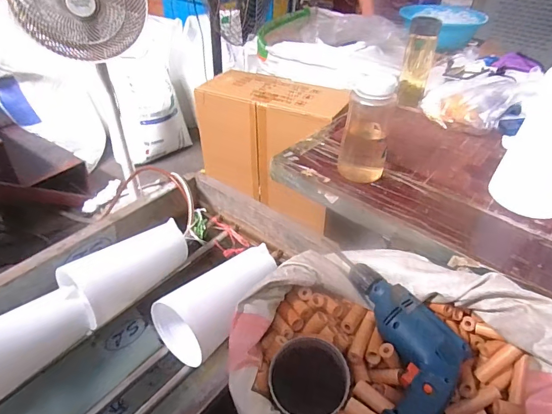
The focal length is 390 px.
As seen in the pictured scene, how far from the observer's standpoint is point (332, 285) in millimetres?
625

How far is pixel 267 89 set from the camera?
43.49 inches

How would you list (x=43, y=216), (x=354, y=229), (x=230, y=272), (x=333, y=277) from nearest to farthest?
(x=333, y=277)
(x=230, y=272)
(x=354, y=229)
(x=43, y=216)

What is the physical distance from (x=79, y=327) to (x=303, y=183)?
1.567 ft

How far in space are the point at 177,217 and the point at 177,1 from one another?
1865 millimetres

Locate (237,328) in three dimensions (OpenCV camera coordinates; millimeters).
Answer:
(-53, 171, 554)

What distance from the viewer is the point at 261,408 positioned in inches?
19.44

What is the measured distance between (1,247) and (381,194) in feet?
4.190

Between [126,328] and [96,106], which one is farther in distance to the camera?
[96,106]

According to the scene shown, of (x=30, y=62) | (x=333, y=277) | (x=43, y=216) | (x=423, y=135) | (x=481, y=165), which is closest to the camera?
(x=333, y=277)

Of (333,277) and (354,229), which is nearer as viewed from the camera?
(333,277)

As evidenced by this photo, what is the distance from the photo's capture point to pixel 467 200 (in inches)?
28.93

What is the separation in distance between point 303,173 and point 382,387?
402mm

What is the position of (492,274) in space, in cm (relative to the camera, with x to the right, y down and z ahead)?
(31.2, 9.8, 56.2)

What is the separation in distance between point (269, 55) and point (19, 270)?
3.059 feet

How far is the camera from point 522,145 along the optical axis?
0.717 m

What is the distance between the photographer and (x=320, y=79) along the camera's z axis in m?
1.281

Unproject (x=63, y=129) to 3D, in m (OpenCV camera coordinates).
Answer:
(-0.884, -0.325, 1.654)

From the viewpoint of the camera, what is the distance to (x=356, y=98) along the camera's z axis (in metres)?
0.701

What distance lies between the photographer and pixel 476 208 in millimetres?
715

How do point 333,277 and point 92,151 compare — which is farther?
point 92,151

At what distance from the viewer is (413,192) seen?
74.3 cm

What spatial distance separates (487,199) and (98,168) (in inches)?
63.03
